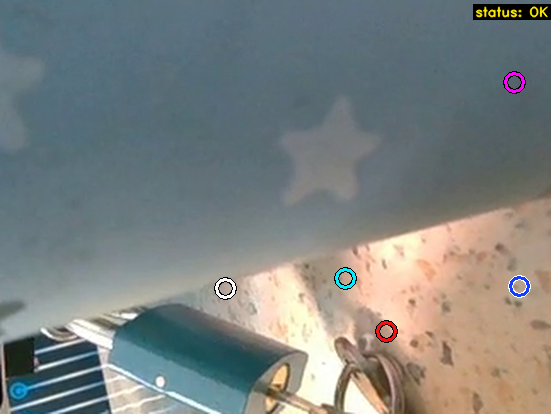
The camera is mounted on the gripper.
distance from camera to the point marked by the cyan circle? 11.0 cm
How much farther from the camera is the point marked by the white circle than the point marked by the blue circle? 11.0 cm
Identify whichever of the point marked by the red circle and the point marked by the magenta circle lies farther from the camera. the point marked by the red circle
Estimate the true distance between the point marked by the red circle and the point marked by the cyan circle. 1.3 cm
